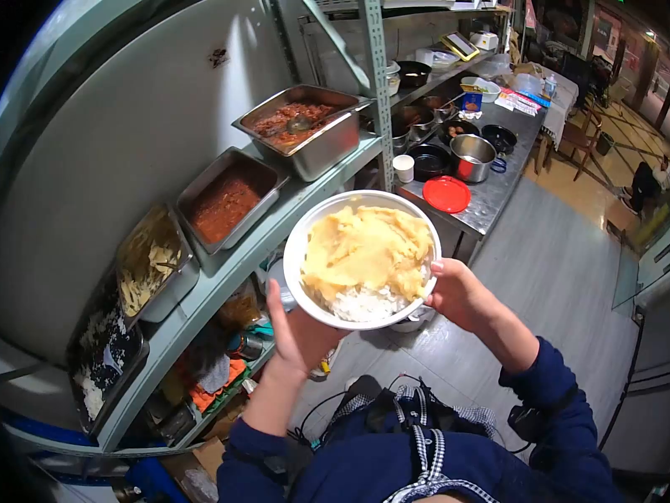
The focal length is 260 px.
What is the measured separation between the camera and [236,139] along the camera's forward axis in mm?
723

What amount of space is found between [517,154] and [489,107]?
0.407m

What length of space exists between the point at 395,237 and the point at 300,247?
110mm

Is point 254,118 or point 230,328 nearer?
point 254,118

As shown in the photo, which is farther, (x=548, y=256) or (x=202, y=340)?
(x=548, y=256)

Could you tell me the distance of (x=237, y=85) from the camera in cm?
63.9

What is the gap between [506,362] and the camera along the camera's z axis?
24.3cm

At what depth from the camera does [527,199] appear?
1600 mm

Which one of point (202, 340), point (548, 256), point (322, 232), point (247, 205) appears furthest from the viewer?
point (548, 256)

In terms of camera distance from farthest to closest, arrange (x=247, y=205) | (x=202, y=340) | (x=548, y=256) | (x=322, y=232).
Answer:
(x=548, y=256)
(x=202, y=340)
(x=247, y=205)
(x=322, y=232)

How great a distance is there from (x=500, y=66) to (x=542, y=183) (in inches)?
48.82

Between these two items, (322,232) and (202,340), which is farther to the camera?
(202,340)

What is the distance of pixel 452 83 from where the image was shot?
106.9cm

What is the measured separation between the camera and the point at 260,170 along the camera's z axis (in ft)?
2.292

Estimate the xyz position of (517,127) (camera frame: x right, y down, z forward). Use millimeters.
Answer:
(955, -683, 1004)

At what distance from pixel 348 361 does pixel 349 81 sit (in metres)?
1.410

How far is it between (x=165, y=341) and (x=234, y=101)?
0.709m

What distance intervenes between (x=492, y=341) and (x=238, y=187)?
2.251 ft

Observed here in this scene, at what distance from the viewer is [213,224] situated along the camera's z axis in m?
0.630

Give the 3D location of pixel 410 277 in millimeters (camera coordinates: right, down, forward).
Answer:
(76, 26, 252)

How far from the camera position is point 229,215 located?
634mm

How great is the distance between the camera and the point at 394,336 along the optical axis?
138.8cm

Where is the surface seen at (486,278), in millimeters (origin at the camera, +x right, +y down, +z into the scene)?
(1010, 174, 1501)
